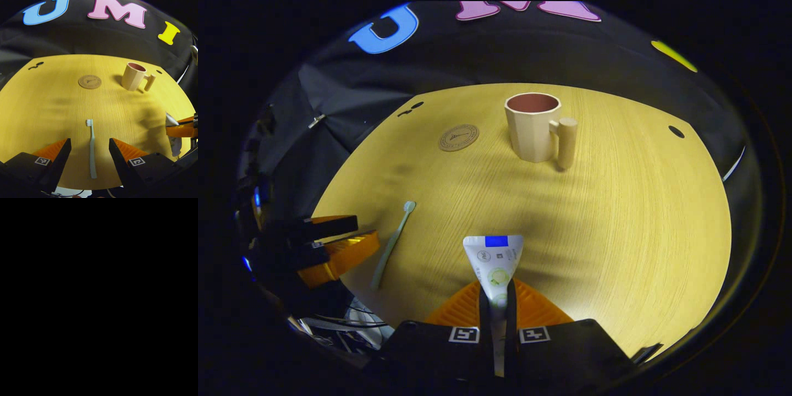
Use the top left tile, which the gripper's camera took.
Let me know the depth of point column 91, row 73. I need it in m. Point column 91, row 73 sits about 0.397 meters away.
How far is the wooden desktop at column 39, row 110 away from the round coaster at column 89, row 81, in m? 0.225 meters or so.
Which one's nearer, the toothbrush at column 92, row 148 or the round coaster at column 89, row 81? The nearer one is the toothbrush.
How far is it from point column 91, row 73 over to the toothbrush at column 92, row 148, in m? I'd say 0.351 meters.
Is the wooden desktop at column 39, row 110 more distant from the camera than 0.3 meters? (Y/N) N
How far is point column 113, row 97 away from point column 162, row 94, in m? Roughly 0.277 meters in a straight line.
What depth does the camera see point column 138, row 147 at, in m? It's about 0.181 meters away.
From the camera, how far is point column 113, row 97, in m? 0.303 meters.
